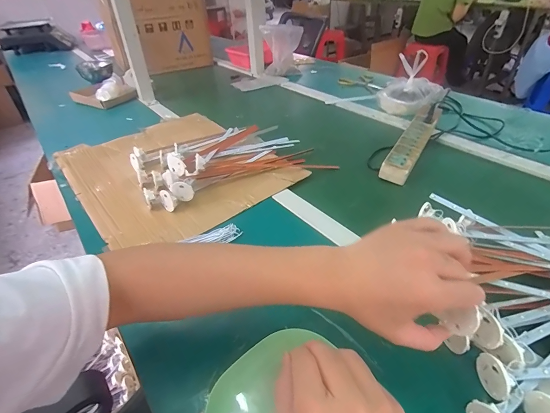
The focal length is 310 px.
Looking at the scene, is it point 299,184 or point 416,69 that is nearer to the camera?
point 299,184

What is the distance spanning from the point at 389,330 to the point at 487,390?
0.133 metres

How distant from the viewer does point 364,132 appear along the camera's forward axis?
80.4 cm

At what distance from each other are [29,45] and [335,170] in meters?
2.193

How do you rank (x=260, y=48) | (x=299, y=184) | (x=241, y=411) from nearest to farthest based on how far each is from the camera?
(x=241, y=411), (x=299, y=184), (x=260, y=48)

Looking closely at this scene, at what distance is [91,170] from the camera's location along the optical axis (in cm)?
71.4

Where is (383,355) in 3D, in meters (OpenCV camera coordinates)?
(0.117, 0.160, 0.338)

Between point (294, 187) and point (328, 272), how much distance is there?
34.0 cm

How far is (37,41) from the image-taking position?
186.5 cm

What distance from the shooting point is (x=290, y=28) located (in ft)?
3.818

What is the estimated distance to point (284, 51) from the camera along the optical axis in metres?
1.218

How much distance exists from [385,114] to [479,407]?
74.5cm

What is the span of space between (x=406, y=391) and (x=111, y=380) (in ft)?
2.631

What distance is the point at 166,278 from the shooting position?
28.9cm

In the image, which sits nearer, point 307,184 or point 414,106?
point 307,184

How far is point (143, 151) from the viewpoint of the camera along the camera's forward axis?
674 mm

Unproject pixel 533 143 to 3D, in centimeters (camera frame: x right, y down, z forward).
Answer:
(59.4, -14.5, 72.5)

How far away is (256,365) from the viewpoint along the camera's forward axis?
32.1cm

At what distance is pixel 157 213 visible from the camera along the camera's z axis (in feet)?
1.823

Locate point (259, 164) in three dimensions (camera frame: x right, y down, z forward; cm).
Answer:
(-3.4, -9.0, 66.6)

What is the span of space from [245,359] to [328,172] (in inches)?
16.51

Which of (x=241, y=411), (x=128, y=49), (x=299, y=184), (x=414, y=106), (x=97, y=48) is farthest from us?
(x=97, y=48)

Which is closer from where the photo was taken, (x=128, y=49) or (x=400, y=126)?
(x=400, y=126)
